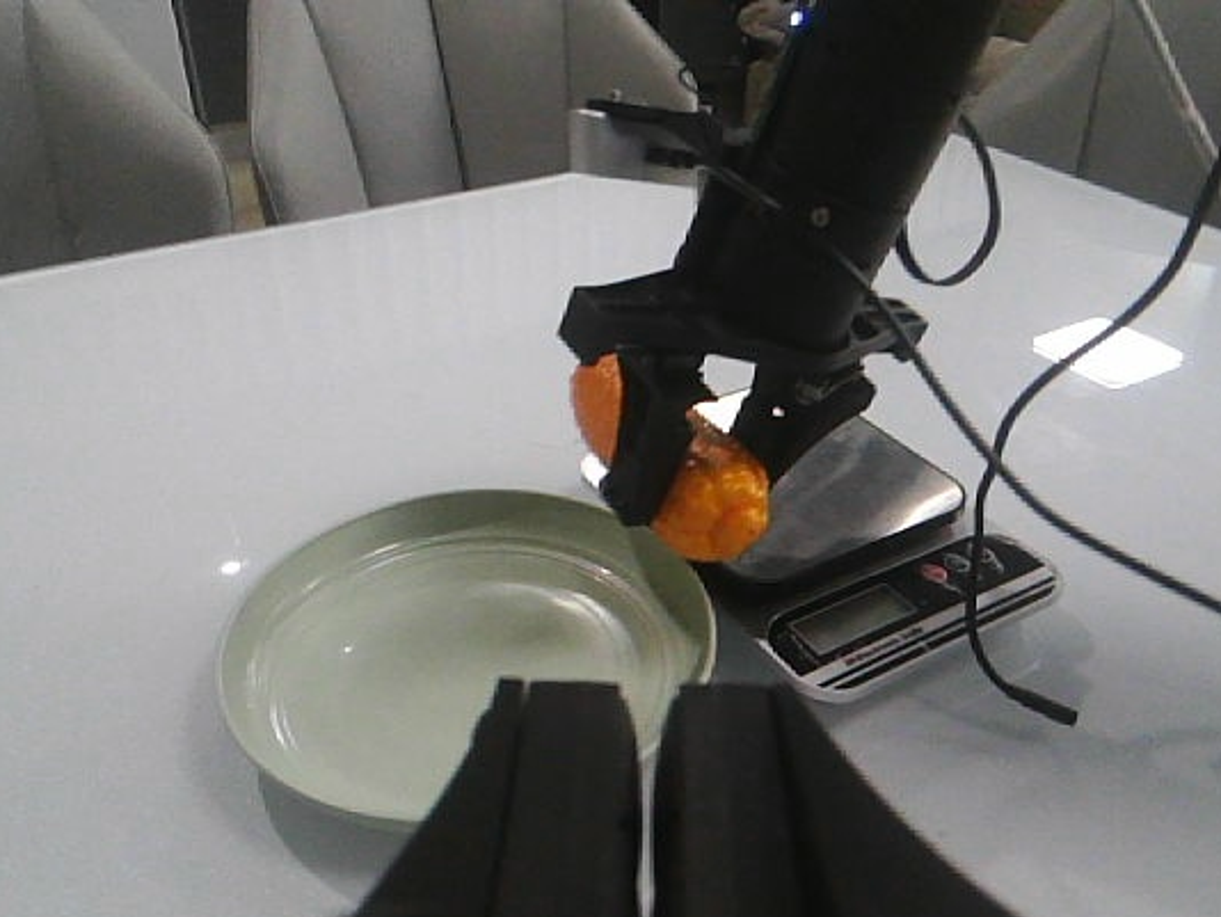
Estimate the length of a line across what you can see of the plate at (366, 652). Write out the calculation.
Physical size ~ 19.3 cm
Opposite edges: (224, 715), (696, 578)
Size in pixels = sqrt((696 - 224)**2 + (715 - 578)**2) = 491 px
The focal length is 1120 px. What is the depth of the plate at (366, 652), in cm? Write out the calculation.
Distance = focal length * physical size / size in pixels = 1120 * 19.3 / 491 = 44.0 cm
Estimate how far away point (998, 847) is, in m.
0.41
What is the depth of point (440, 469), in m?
0.60
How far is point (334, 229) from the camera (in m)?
0.88
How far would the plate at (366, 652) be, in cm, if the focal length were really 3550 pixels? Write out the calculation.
Distance = focal length * physical size / size in pixels = 3550 * 19.3 / 491 = 139.5 cm
